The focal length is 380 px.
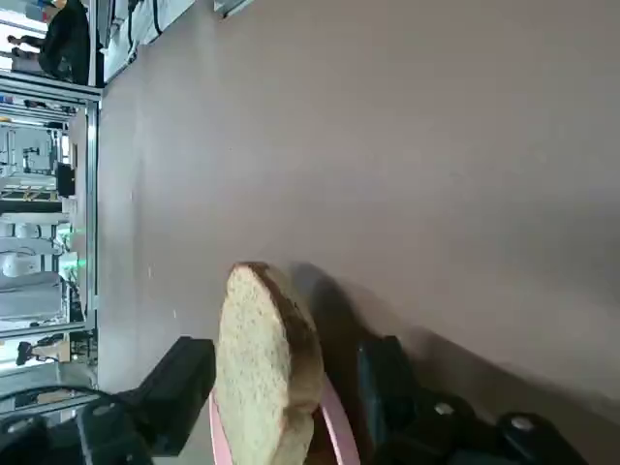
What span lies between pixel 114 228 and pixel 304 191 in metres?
0.97

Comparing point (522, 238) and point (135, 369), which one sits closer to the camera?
point (522, 238)

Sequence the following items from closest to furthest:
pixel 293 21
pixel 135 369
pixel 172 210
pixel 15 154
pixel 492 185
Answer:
1. pixel 492 185
2. pixel 293 21
3. pixel 172 210
4. pixel 135 369
5. pixel 15 154

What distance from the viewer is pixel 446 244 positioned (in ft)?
0.55

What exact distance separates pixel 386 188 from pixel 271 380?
11.6 cm

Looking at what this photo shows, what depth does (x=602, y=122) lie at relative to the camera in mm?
119

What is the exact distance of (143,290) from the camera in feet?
2.35

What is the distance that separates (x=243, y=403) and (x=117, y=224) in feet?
3.02

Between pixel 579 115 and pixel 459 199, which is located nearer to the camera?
pixel 579 115

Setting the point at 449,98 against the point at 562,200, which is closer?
the point at 562,200

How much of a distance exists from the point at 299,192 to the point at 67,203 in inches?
141.79

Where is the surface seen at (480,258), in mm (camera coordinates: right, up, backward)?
(69, -9, -154)

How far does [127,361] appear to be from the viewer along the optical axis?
906 mm

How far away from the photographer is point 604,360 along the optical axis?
0.12m

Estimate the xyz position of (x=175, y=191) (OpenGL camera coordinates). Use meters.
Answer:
(-0.194, 0.064, -0.528)

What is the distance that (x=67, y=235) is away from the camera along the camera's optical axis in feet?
11.79

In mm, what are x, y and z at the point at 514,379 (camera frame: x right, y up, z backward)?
(77, -55, -142)

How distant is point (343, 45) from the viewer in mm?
224

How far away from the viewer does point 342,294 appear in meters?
0.23

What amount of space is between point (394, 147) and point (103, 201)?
1330 mm

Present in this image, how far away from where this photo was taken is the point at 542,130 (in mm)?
133

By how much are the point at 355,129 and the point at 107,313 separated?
1289mm

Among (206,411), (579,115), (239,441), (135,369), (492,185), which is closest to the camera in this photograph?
(579,115)
